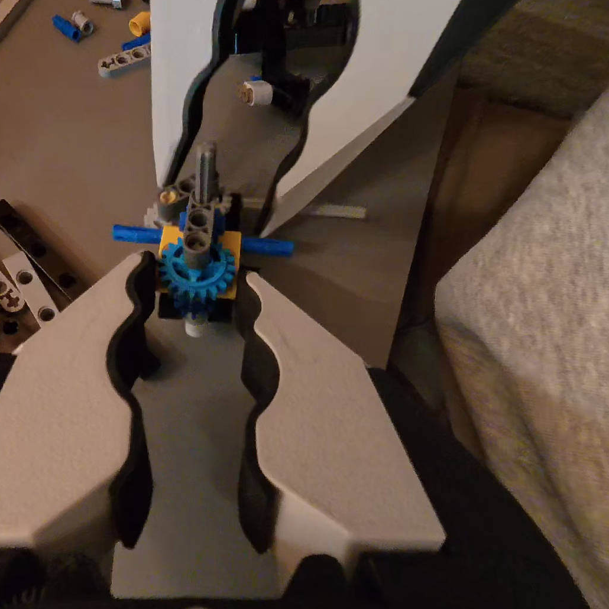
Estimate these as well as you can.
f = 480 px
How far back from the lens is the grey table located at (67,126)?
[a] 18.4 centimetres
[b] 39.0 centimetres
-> [a] 18.4 centimetres
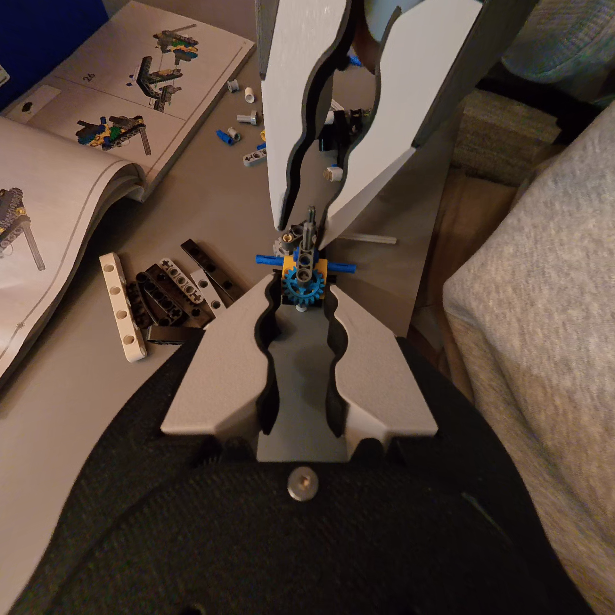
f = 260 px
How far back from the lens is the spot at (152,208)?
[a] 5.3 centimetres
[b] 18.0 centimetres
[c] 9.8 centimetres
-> [b] 18.0 centimetres
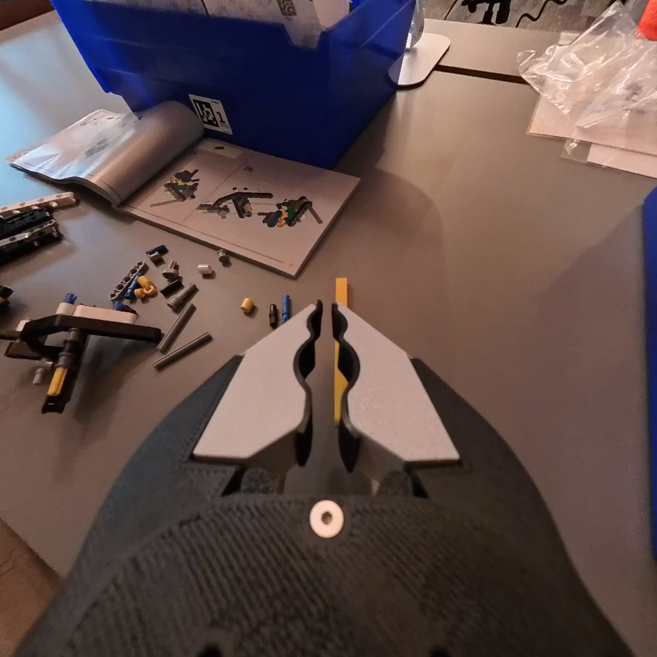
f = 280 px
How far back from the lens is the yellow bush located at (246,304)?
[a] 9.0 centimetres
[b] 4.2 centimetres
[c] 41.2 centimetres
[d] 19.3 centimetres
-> [d] 19.3 centimetres
